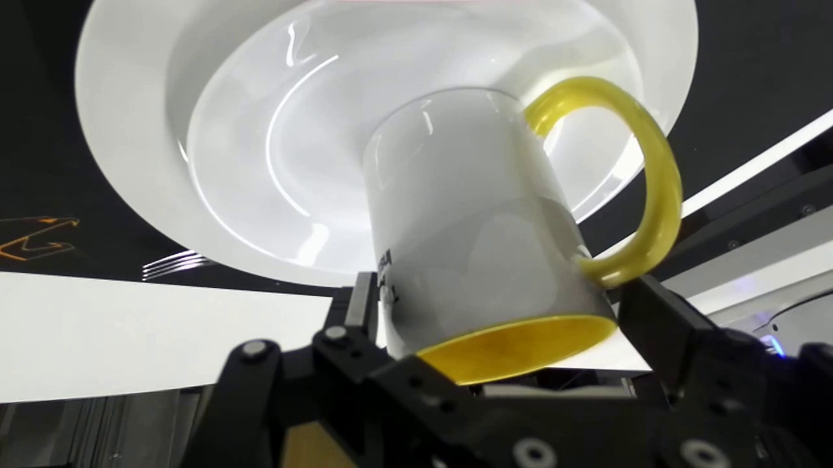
true width of the mug at (492, 281): 10.6cm
viewer distance to the mug at (492, 281): 13.9cm
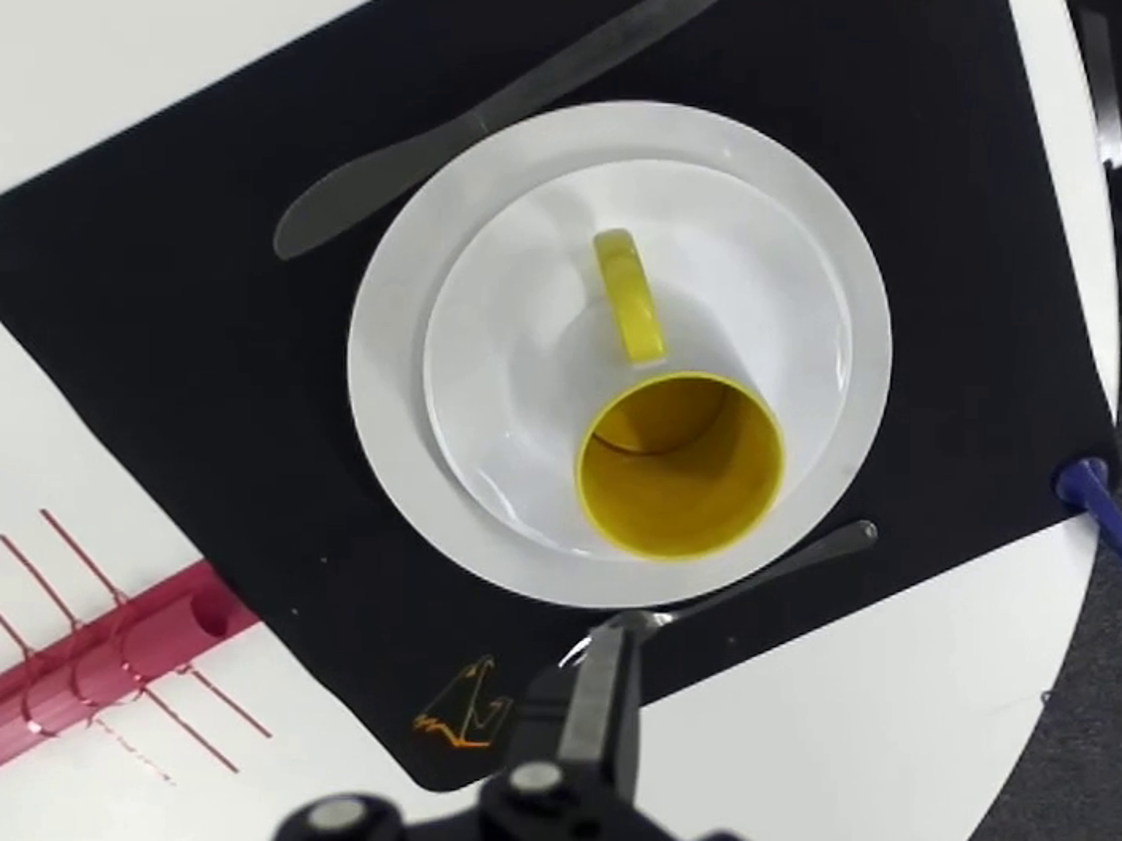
viewer distance to the larger plate at (575, 138): 42.8cm
